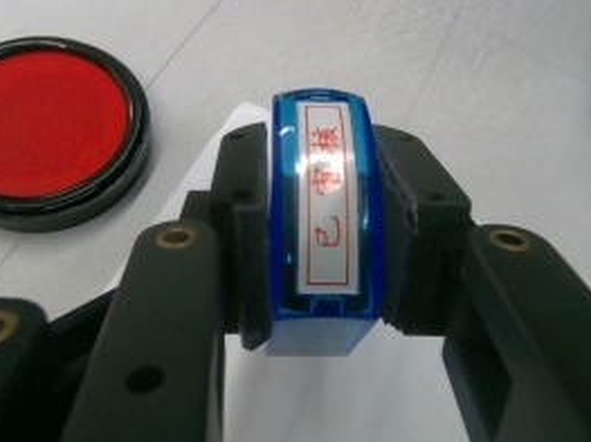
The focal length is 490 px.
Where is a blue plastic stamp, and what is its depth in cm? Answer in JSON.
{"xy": [324, 187], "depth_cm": 8.3}
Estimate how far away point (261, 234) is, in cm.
8.1
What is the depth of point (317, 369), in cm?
14.7
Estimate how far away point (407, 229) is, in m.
0.082
